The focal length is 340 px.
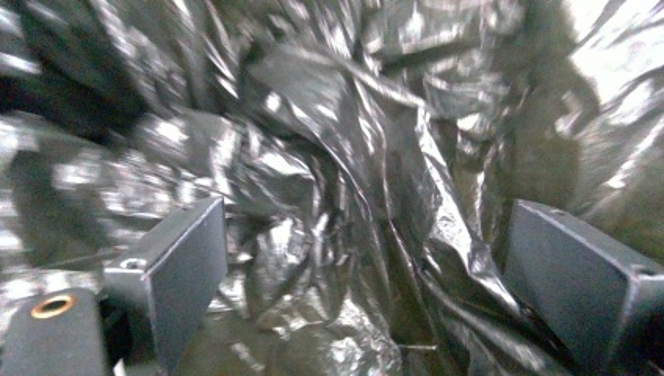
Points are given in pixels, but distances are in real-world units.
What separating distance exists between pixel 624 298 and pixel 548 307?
2.0 centimetres

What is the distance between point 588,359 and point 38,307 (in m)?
0.10

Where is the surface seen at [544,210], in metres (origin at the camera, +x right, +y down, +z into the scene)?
(0.053, 0.006, 0.084)

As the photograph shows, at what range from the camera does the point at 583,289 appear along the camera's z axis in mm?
70

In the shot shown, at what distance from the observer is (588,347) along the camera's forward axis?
0.07 metres

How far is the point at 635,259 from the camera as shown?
0.06m

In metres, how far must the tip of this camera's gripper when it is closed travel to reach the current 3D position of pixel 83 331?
0.08

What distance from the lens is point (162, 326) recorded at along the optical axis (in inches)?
2.51

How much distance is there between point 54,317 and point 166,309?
1.7 cm

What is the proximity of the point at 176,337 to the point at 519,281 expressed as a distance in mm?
85

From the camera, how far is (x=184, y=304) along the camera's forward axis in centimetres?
7.2

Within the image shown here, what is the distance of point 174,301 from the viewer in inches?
2.68

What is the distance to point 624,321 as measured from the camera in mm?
62

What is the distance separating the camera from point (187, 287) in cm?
7.3

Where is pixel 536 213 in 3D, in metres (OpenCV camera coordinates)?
(0.051, 0.006, 0.084)

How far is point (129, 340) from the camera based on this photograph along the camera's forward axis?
0.06 m

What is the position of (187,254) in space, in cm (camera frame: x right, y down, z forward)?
(-3.1, 1.4, 7.3)

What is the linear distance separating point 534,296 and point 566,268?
0.045 feet
